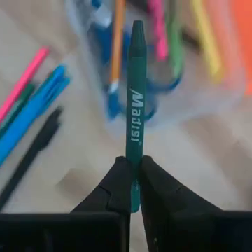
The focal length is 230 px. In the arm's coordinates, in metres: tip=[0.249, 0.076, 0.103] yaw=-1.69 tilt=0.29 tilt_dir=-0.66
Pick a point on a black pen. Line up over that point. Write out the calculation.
Black pen: pixel (28, 164)
Going straight down, the gripper lands at: (102, 132)
Gap right in the picture ~ -0.071 m
Gap up in the picture ~ -0.029 m
Picture right, in the arm's axes = (cos(yaw), sin(yaw)) = (cos(-1.69), sin(-1.69)) = (-0.119, -0.993)
Picture up, in the arm's axes = (-sin(yaw), cos(yaw)) = (0.993, -0.119)
Move = gap right * picture right + gap up * picture up = -0.071 * (-0.119, -0.993) + (-0.029) * (0.993, -0.119) = (-0.020, 0.074) m
Target = tip + move = (0.249, 0.076) + (-0.020, 0.074) = (0.229, 0.150) m
Distance to move = sqrt((-0.020)**2 + 0.074**2) = 0.077 m
Already lined up (within 0.02 m)? 0.077 >= 0.02, so no
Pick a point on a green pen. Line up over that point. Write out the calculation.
Green pen: pixel (134, 98)
Going straight down, the gripper lands at: (102, 132)
Gap right in the picture ~ -0.003 m
Gap up in the picture ~ 0.032 m
Picture right, in the arm's axes = (cos(yaw), sin(yaw)) = (cos(-1.69), sin(-1.69)) = (-0.119, -0.993)
Picture up, in the arm's axes = (-sin(yaw), cos(yaw)) = (0.993, -0.119)
Move = gap right * picture right + gap up * picture up = -0.003 * (-0.119, -0.993) + 0.032 * (0.993, -0.119) = (0.032, -0.001) m
Target = tip + move = (0.249, 0.076) + (0.032, -0.001) = (0.281, 0.075) m
Distance to move = sqrt(0.032**2 + (-0.001)**2) = 0.032 m
Already lined up (within 0.02 m)? 0.032 >= 0.02, so no
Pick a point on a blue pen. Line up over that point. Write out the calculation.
Blue pen: pixel (22, 126)
Going straight down, the gripper lands at: (102, 132)
Gap right in the picture ~ -0.075 m
Gap up in the picture ~ 0.008 m
Picture right, in the arm's axes = (cos(yaw), sin(yaw)) = (cos(-1.69), sin(-1.69)) = (-0.119, -0.993)
Picture up, in the arm's axes = (-sin(yaw), cos(yaw)) = (0.993, -0.119)
Move = gap right * picture right + gap up * picture up = -0.075 * (-0.119, -0.993) + 0.008 * (0.993, -0.119) = (0.017, 0.074) m
Target = tip + move = (0.249, 0.076) + (0.017, 0.074) = (0.266, 0.150) m
Distance to move = sqrt(0.017**2 + 0.074**2) = 0.076 m
Already lined up (within 0.02 m)? 0.076 >= 0.02, so no
